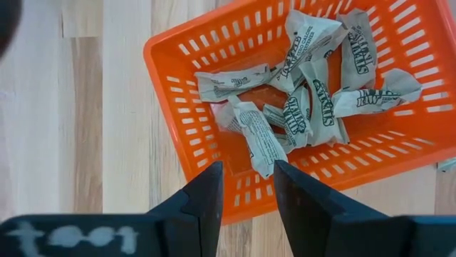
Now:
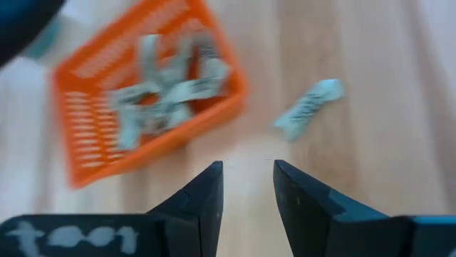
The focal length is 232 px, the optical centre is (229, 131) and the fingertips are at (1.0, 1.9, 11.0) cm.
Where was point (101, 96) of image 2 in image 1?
[193, 80]
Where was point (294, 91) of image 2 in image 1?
out of view
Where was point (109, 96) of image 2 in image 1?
[200, 80]
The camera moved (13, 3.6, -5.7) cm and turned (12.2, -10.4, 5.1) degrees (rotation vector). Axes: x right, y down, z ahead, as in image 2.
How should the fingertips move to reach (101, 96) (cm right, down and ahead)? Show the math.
In image 1: (193, 80)
Lens distortion: small
Without the rotation = (193, 80) rotated by (-12.2, 10.4, -5.1) degrees = (234, 132)
Shift in x = 234 - 101 = 133 px
Pixels from centre = 234 - 229 = 5 px
Depth = (focal length * move right - pixels from centre * move ahead) / shift = (232 * 13 - 5 * (-5.7)) / 133 = (3016 - (-28.5)) / 133 = 3044.5 / 133 = 22.9 cm
Right of the camera ≈ -12.8 cm
Down from the camera ≈ -3.5 cm
Offset = (right, down, depth) - fingertips = (-12.8, -3.5, 22.9) - (1.0, 1.9, 11.0) = (-13.8, -5.4, 11.9) cm
Between the fingers? no
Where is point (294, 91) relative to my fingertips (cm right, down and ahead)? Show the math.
In image 1: out of view, so can't triangulate
Estimated depth ≈ 18.4 cm
Right of the camera = (x - centre x) * depth / focal length = (294 - 229) * 18.4 / 232 = 5.2 cm
Down from the camera = (y - centre y) * depth / focal length = (91 - 131) * 18.4 / 232 = -3.2 cm
Offset = (right, down, depth) - fingertips = (5.2, -3.2, 18.4) - (1.0, 1.9, 11.0) = (4.2, -5.1, 7.4) cm
Between the fingers? no
